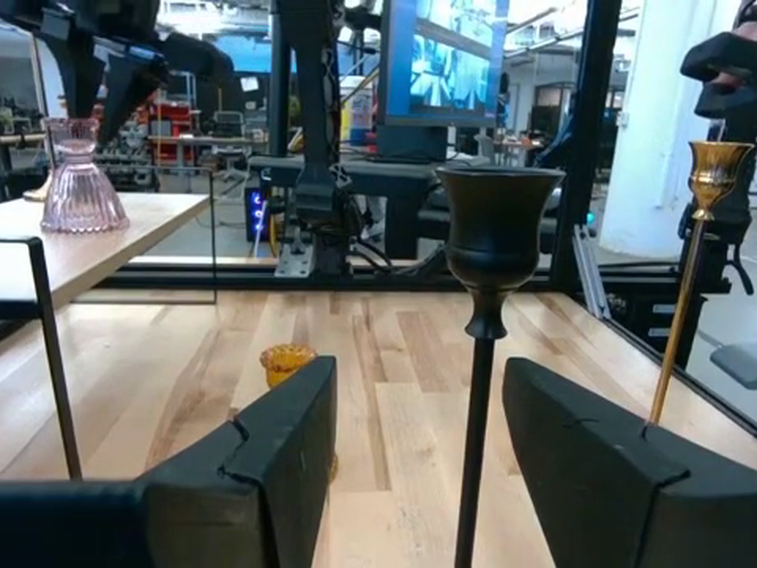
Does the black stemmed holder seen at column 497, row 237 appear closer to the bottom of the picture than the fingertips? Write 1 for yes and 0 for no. 0.
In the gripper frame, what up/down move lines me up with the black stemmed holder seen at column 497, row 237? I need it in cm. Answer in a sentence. The up/down offset of the black stemmed holder seen at column 497, row 237 from the tool axis, in the gripper's frame, is 2.3 cm up.
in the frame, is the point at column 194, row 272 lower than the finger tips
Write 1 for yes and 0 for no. 0.
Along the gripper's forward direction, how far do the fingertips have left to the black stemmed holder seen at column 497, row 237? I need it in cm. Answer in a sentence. Along the gripper's pointing direction, the black stemmed holder seen at column 497, row 237 lies ahead of the fingertips by 3.2 cm.
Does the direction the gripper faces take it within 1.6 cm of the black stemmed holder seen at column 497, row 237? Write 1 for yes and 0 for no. 0
